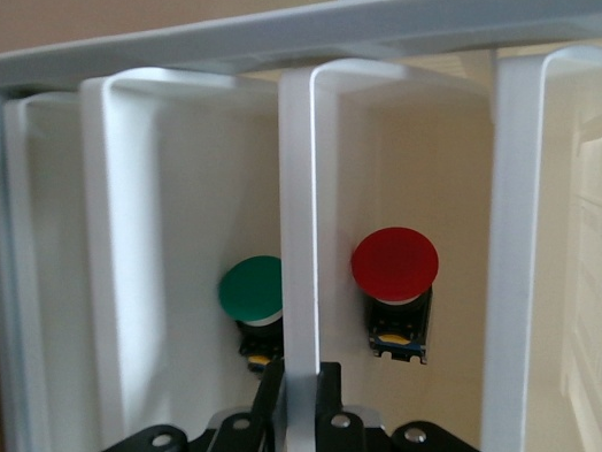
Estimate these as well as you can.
please estimate depth for point x=260, y=18
Give it in centimeters.
~13.9 cm
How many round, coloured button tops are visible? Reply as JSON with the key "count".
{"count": 2}
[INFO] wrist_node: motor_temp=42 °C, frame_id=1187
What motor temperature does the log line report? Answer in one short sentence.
The motor temperature is 42 °C.
If I'm looking through this camera, how far away is the white cabinet @ x=305, y=31 in centimeters?
~13.5 cm
Distance of point x=560, y=411 relative to the white cabinet @ x=305, y=31 in centimeters?
~42.8 cm
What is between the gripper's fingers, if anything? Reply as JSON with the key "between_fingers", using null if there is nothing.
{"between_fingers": "edge of a white panel"}
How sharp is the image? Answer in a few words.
Slightly soft and grainy
